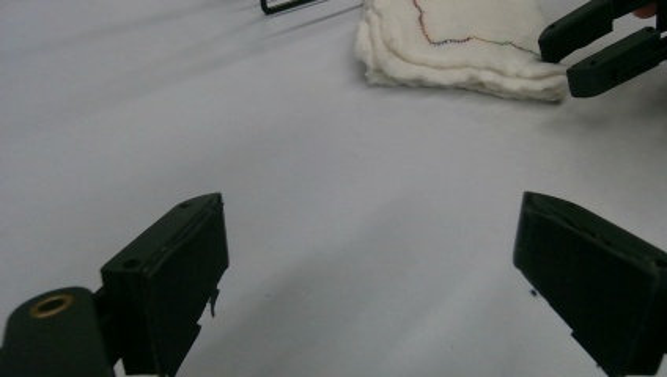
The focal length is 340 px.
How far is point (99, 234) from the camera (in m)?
0.140
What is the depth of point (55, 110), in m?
0.175
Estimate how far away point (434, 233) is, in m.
0.156
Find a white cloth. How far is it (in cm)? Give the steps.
Pixel: (450, 43)
Opposite edges: (356, 50), (538, 50)
Size in pixels = 538 − 356 = 182 px
Actual size ≈ 12.1 cm
Depth = focal length × actual size ÷ size in pixels = 340 × 12.1 ÷ 182 = 22.6 cm
